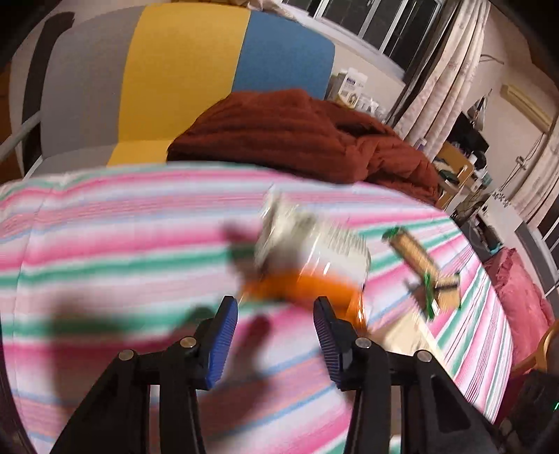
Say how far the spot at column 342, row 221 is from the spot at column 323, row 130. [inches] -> It comes to 4.9 inches.
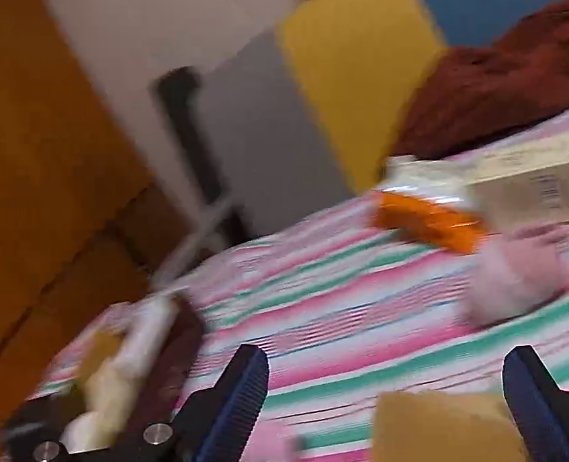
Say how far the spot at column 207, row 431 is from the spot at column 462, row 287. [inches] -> It comes to 9.6 inches.
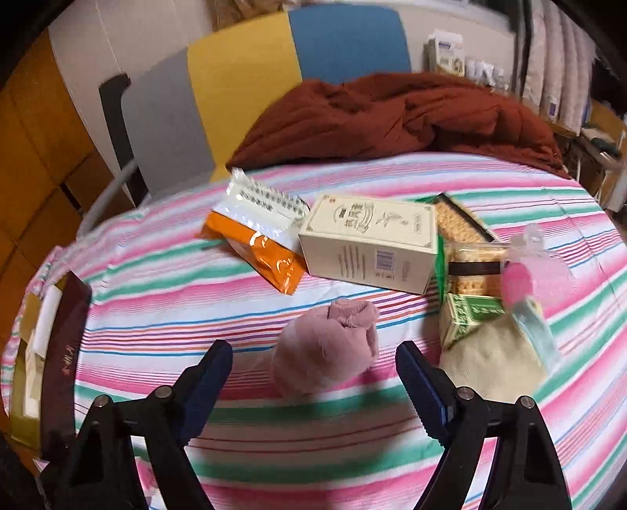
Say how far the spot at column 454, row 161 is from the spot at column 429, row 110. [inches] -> It comes to 3.3 inches.
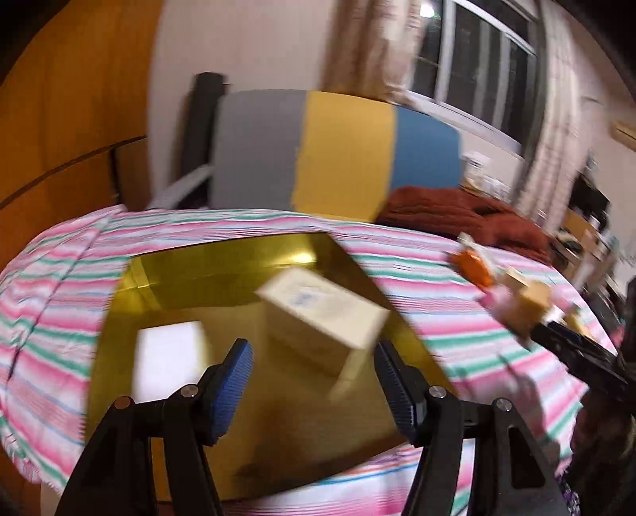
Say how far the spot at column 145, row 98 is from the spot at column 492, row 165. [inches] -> It comes to 83.9 inches.
